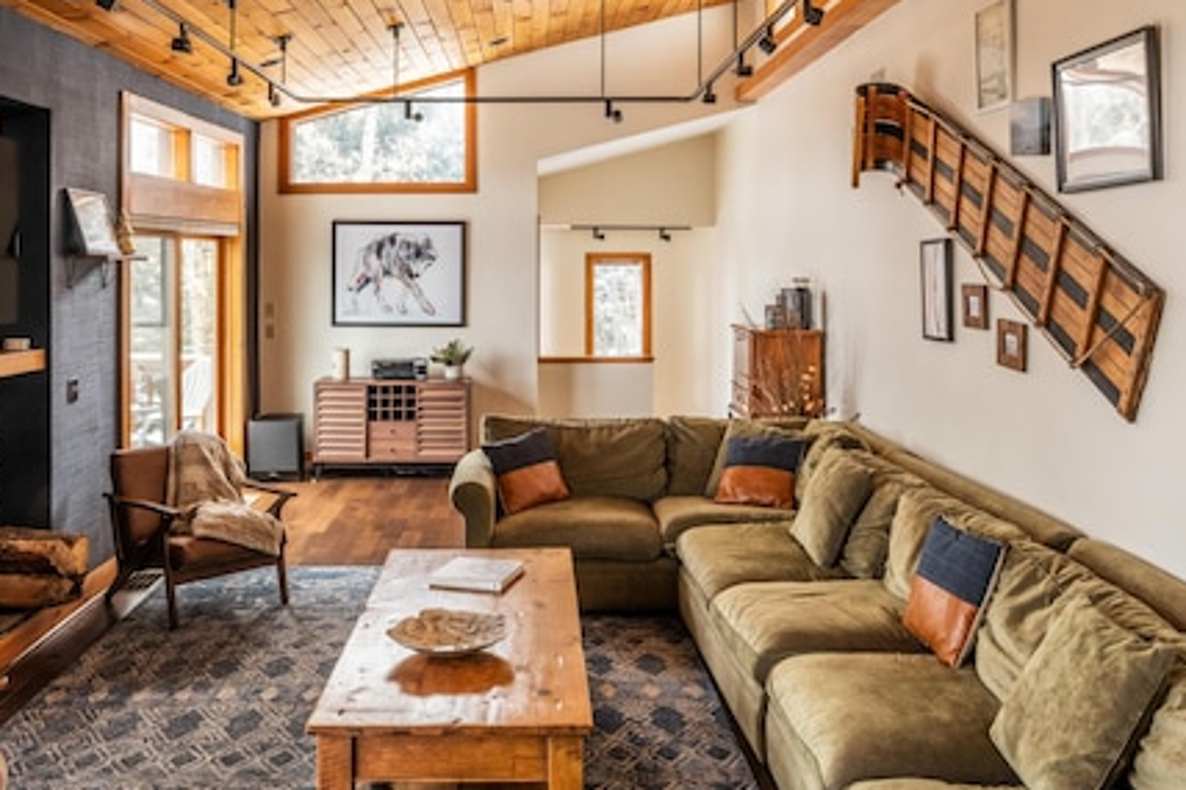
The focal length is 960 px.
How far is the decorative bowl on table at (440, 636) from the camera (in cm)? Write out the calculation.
Edge pixels: (387, 632), (506, 632)
Physical span ≈ 37.9 cm
Span in the image = 506 - 387 = 119 px
Distance = focal length · physical span / span in the image = 960 · 37.9 / 119 = 305.7 cm
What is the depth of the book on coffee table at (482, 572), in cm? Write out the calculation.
Edge pixels: (432, 572), (521, 577)
Physical span ≈ 35.1 cm
Span in the image = √((521 - 432)² + (577 - 572)²) = 89 px
Distance = focal length · physical span / span in the image = 960 · 35.1 / 89 = 378.6 cm
